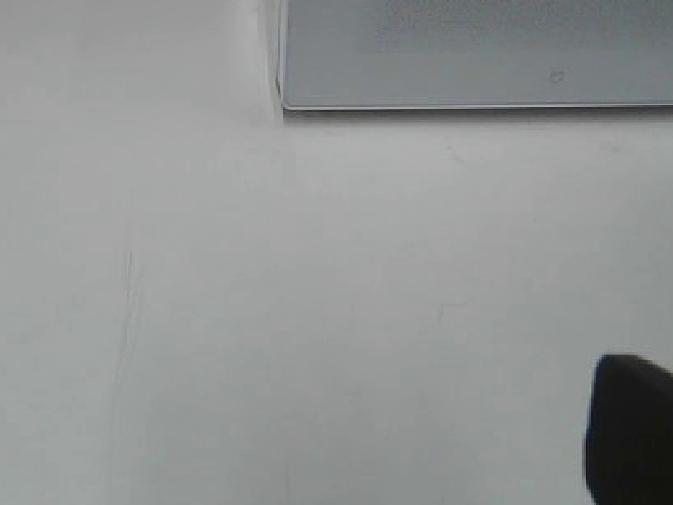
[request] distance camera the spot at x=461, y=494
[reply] 38.6 cm.
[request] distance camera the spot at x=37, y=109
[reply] 52.9 cm.
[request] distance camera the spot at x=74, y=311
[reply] 42.8 cm.
